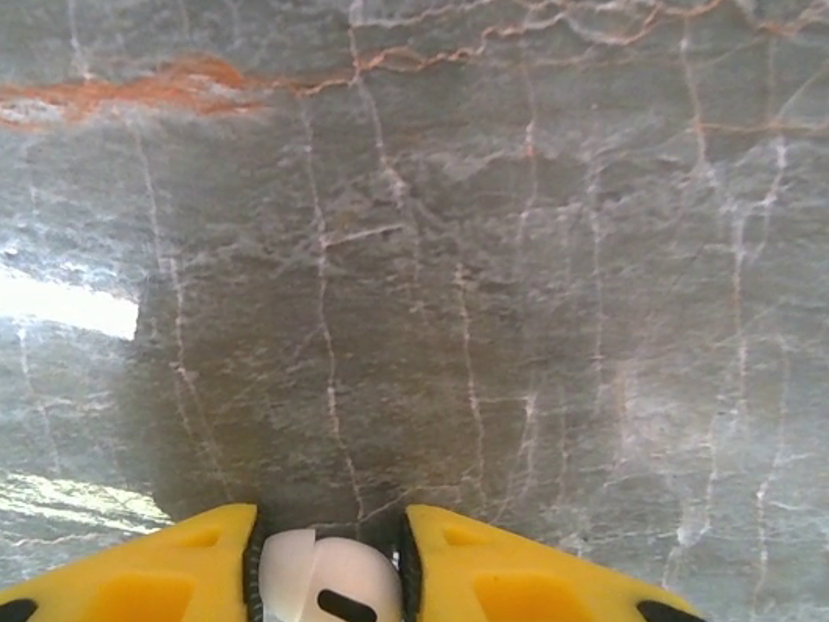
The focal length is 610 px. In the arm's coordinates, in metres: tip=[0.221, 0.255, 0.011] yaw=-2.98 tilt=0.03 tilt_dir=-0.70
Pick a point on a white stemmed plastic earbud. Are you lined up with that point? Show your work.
White stemmed plastic earbud: pixel (333, 589)
Spot straight below the gripper: (336, 533)
Error right in the picture ≈ 0.000 m
Error up in the picture ≈ 0.002 m
Picture right, in the arm's axes = (cos(yaw), sin(yaw)) = (cos(-2.98), sin(-2.98)) = (-0.987, -0.161)
Picture up, in the arm's axes = (-sin(yaw), cos(yaw)) = (0.161, -0.987)
Move = error right · picture right + error up · picture up = 0.000 · (-0.987, -0.161) + 0.002 · (0.161, -0.987) = (0.000, -0.002) m
New position = tip + move = (0.221, 0.255) + (0.000, -0.002) = (0.221, 0.253) m
Length of the move = √(0.000² + (-0.002)²) = 0.002 m
Lined up (within 0.02 m)? 0.002 < 0.02, so yes
